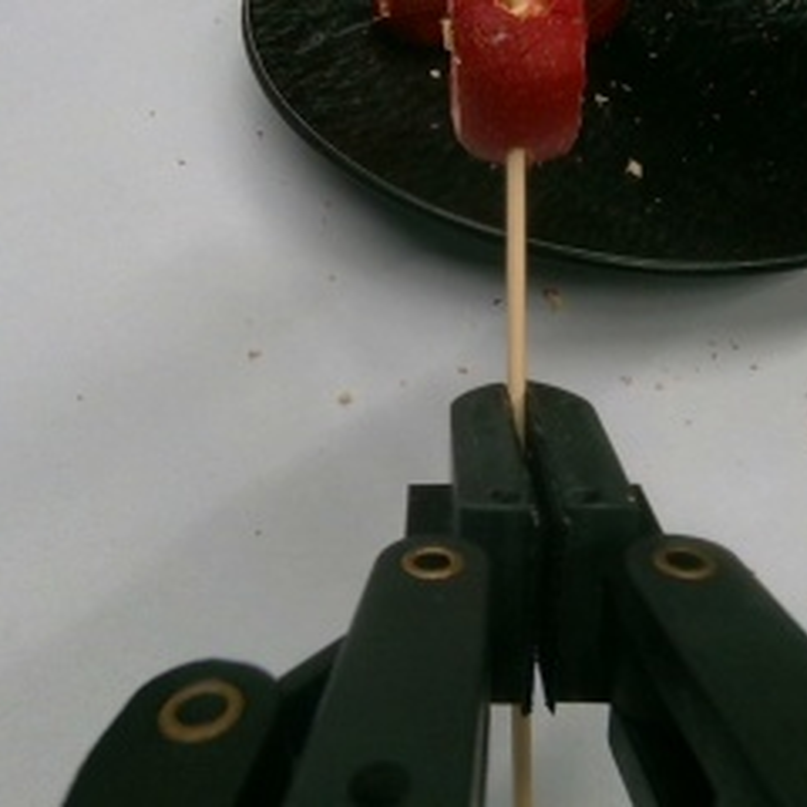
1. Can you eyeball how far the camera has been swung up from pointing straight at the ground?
approx. 33 deg
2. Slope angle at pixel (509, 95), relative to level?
approx. 67 deg
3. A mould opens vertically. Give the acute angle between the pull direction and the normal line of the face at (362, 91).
approx. 17 deg
